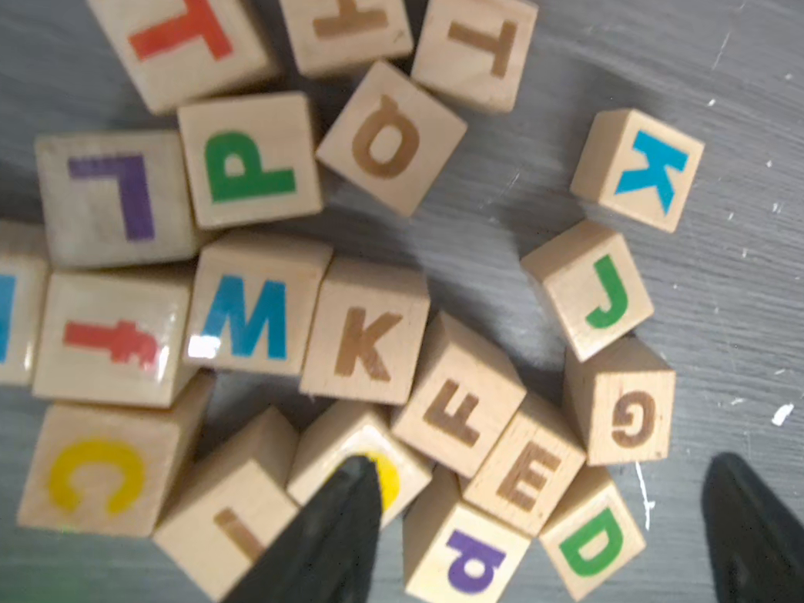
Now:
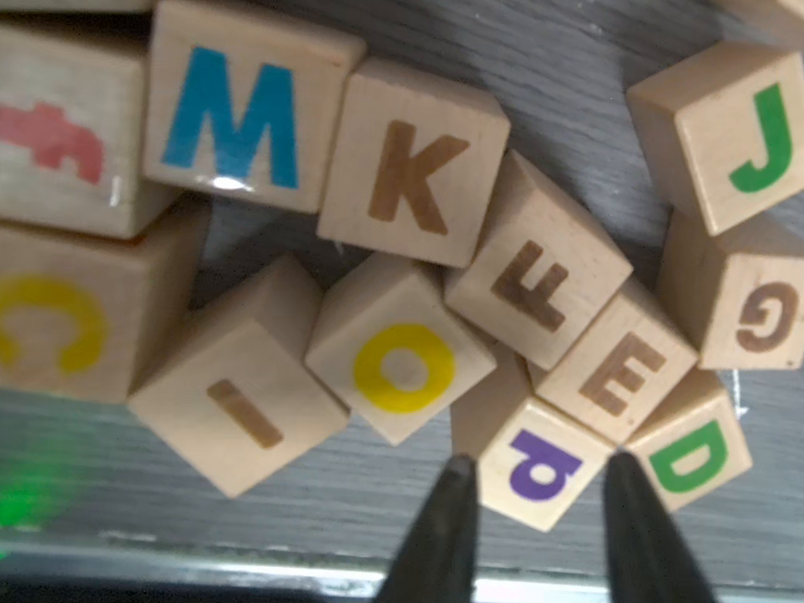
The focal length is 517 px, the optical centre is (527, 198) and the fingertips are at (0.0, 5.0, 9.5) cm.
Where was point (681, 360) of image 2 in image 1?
[573, 459]
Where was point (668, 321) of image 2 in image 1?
[563, 429]
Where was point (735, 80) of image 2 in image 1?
[579, 255]
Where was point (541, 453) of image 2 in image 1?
[471, 550]
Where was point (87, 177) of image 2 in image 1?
[144, 366]
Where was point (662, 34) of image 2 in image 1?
[542, 218]
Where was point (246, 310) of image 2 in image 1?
[244, 453]
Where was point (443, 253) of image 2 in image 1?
[387, 395]
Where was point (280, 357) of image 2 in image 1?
[268, 487]
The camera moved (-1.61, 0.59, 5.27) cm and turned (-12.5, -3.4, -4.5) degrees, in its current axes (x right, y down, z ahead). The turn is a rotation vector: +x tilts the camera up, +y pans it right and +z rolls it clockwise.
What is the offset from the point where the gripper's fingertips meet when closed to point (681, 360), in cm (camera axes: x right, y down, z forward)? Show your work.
In image 1: (573, 459)
Lens distortion: small
With the camera's turn undone = (573, 459) rotated by (12.5, 3.4, 4.5) degrees = (584, 334)
Parallax in x = 584 - 681 = -97 px
Pixels from centre = 584 - 527 = 57 px
Depth = (focal length * move right - pixels from centre * move ahead) / parallax = (517 * (-1.61) - 57 * 5.27) / (-97) = (-832.37 - 300.39) / (-97) = -1132.76 / (-97) = 11.7 cm
Right of the camera ≈ 3.4 cm
Down from the camera ≈ 3.4 cm
Offset = (right, down, depth) - fingertips = (3.4, 3.4, 11.7) - (0.0, 5.0, 9.5) = (3.4, -1.6, 2.2) cm
If I closed now, would that point be between the fingertips? no
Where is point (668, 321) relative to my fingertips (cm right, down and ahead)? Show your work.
In image 1: (563, 429)
Lens distortion: small
With the camera's turn undone = (563, 429) rotated by (12.5, 3.4, 4.5) degrees = (578, 308)
Parallax in x = 578 - 668 = -90 px
Pixels from centre = 578 - 527 = 51 px
Depth = (focal length * move right - pixels from centre * move ahead) / parallax = (517 * (-1.61) - 51 * 5.27) / (-90) = (-832.37 - 268.77) / (-90) = -1101.14 / (-90) = 12.2 cm
Right of the camera ≈ 3.3 cm
Down from the camera ≈ 2.7 cm
Offset = (right, down, depth) - fingertips = (3.3, 2.7, 12.2) - (0.0, 5.0, 9.5) = (3.3, -2.3, 2.7) cm
If I closed now, would that point be between the fingertips? no
